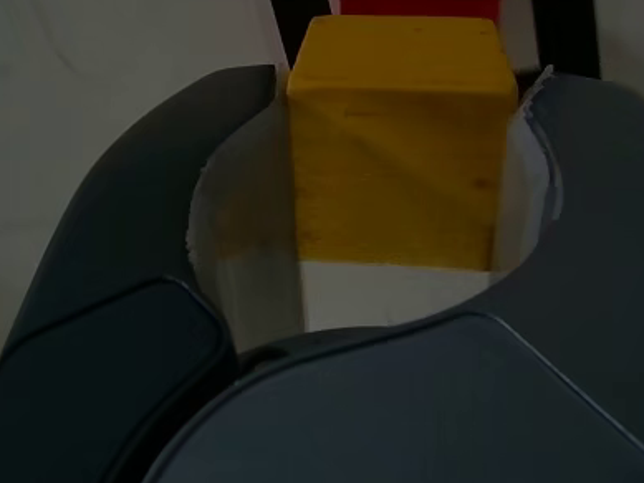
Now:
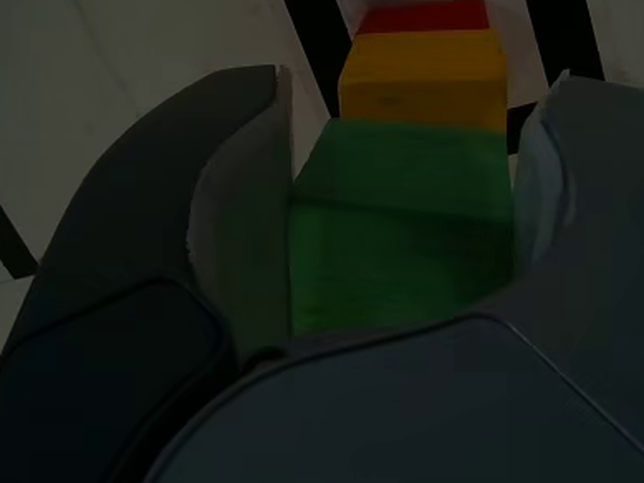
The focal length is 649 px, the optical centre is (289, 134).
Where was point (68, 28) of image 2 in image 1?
out of view
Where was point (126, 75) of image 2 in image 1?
[50, 3]
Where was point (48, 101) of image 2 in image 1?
out of view
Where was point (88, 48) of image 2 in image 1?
out of view
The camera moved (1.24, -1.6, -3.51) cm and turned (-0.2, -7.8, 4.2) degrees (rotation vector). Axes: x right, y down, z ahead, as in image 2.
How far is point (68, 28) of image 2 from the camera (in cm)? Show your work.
In image 1: out of view, so can't triangulate
Estimated depth ≈ 25.9 cm
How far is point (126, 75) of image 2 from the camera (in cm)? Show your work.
In image 1: (50, 3)
Lens distortion: small
With the camera's turn undone = (50, 3) rotated by (0.2, 7.8, -4.2) degrees = (137, 20)
Disparity in y = 20 - 75 = -55 px
Pixels from centre = 20 - 134 = -114 px
Depth = (focal length × move down - pixels from centre × move ahead) / disparity = (649 × (-1.6) - (-114) × (-3.51)) / (-55) = (-1038.4 - 400.14) / (-55) = -1438.54 / (-55) = 26.2 cm
